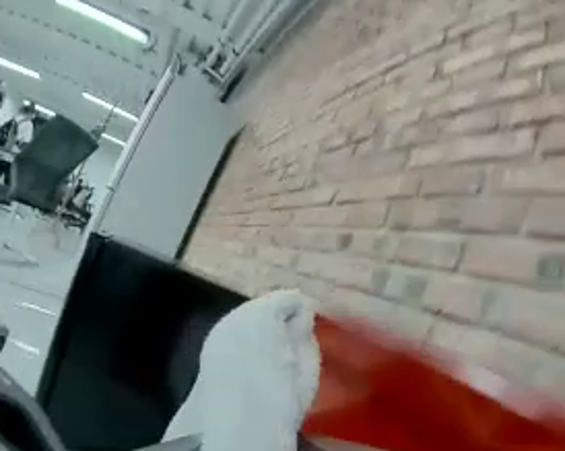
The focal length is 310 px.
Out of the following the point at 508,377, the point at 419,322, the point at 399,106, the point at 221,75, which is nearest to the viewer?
the point at 508,377

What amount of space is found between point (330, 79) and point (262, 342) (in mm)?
1201

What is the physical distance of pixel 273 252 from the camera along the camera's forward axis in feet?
2.912

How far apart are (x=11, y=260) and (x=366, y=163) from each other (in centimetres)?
215.2

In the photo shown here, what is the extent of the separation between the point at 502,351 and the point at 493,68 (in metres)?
0.486

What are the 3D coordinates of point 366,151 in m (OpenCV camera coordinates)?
(0.194, -0.176, 0.727)

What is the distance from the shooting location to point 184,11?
3.093 meters

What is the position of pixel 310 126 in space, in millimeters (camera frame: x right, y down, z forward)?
(97, -347, 1094)

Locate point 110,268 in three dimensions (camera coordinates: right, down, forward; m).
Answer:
(-0.330, 0.074, 0.546)

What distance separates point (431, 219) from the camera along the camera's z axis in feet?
1.557

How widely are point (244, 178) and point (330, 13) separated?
1.048 meters

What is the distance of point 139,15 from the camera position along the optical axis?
10.262 feet

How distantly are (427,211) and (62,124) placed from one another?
2.028 m

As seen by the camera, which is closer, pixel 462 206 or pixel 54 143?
pixel 462 206

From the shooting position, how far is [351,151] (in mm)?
781

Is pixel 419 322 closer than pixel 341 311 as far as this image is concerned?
Yes

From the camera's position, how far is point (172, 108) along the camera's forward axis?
72.96 inches

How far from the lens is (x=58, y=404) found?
48.3cm

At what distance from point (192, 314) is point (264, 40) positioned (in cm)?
296.1

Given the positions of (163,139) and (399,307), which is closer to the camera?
(399,307)

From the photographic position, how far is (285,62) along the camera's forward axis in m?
1.953

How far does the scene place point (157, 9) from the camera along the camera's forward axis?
2.999 m

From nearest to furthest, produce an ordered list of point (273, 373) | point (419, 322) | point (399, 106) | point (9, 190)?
point (273, 373), point (419, 322), point (399, 106), point (9, 190)
